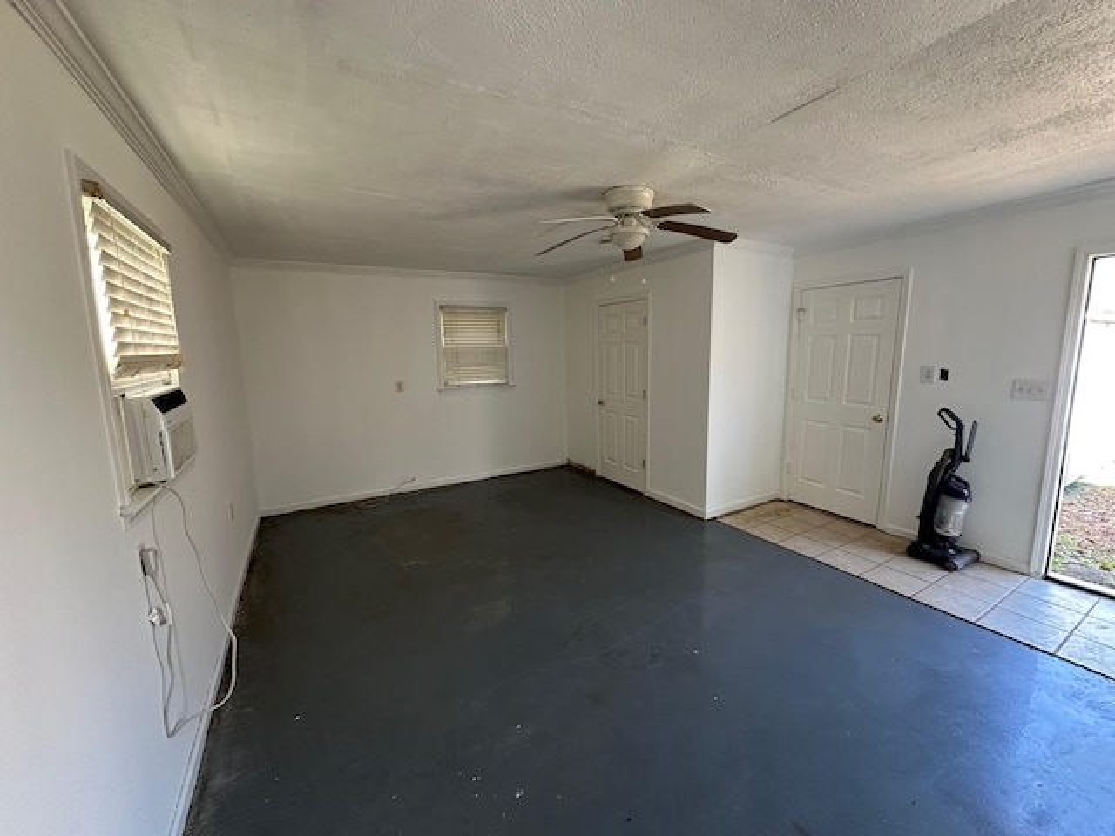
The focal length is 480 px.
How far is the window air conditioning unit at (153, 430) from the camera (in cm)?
152.5
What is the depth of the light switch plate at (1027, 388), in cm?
295.2
